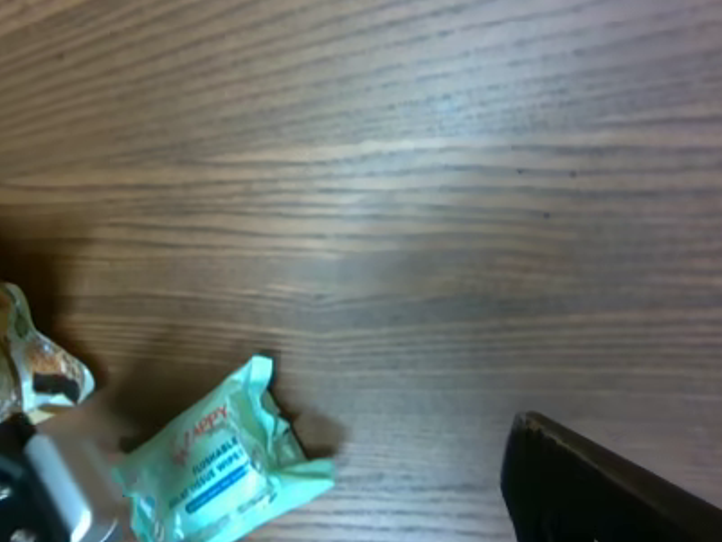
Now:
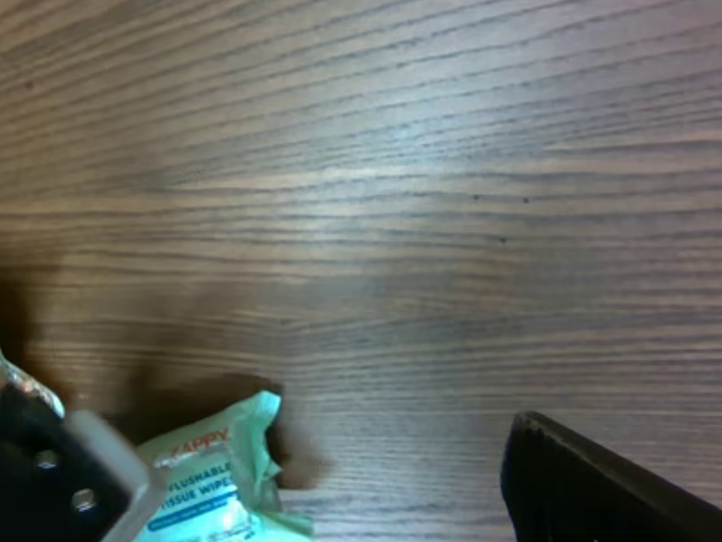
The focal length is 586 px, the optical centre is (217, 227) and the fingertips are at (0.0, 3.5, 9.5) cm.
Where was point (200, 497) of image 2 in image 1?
[219, 475]
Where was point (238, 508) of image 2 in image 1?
[255, 476]
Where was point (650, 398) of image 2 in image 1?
[701, 383]
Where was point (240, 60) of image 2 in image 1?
[275, 29]
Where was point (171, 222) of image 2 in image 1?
[203, 195]
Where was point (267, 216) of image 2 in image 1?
[301, 190]
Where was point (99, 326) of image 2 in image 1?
[130, 299]
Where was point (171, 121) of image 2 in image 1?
[205, 93]
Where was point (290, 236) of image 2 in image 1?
[325, 210]
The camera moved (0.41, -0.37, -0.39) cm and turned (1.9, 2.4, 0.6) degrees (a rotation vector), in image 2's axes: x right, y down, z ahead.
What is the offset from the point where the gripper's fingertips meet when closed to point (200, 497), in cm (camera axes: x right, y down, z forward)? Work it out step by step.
In image 1: (219, 475)
Lens distortion: small
With the camera's turn undone = (219, 475) rotated by (-1.9, -2.4, -0.6) degrees = (197, 499)
Parallax in x = 197 - 200 = -3 px, too small to triangulate
Estimated depth: about 28.0 cm
Right of the camera = (x - centre x) * depth / focal length = (200 - 217) * 28.0 / 586 = -0.8 cm
Down from the camera = (y - centre y) * depth / focal length = (497 - 227) * 28.0 / 586 = 12.9 cm
Offset = (right, down, depth) - fingertips = (-0.8, 12.9, 28.0) - (0.0, 3.5, 9.5) = (-0.8, 9.4, 18.5) cm
Between the fingers? no
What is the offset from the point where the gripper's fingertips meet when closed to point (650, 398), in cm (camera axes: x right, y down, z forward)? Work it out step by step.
In image 1: (701, 383)
Lens distortion: small
With the camera's turn undone = (701, 383) rotated by (-1.9, -2.4, -0.6) degrees = (667, 394)
Parallax in x = 667 - 650 = 17 px
Pixels from centre = 667 - 217 = 450 px
Depth = (focal length * move right - pixels from centre * move ahead) / parallax = (586 * 0.41 - 450 * (-0.39)) / 17 = (240.26 - (-175.5)) / 17 = 415.76 / 17 = 24.5 cm
Right of the camera: about 18.4 cm
Down from the camera: about 7.3 cm
Offset = (right, down, depth) - fingertips = (18.4, 7.3, 24.5) - (0.0, 3.5, 9.5) = (18.4, 3.8, 15.0) cm
Between the fingers? no
